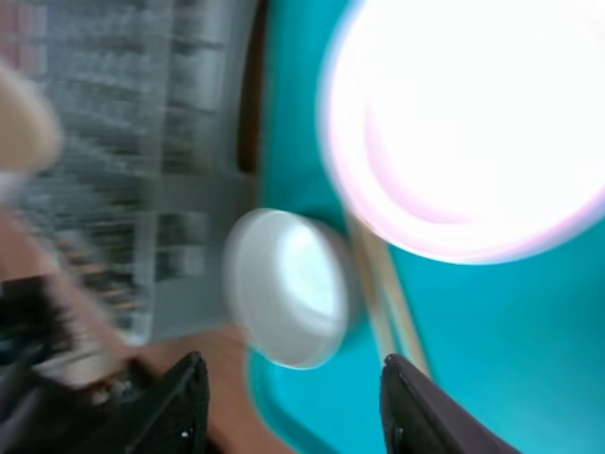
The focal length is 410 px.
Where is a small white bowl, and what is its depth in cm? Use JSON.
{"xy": [289, 278], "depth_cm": 36.5}
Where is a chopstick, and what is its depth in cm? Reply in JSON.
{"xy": [369, 247], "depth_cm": 30.2}
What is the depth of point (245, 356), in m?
0.431
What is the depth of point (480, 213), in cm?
24.2
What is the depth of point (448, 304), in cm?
26.8
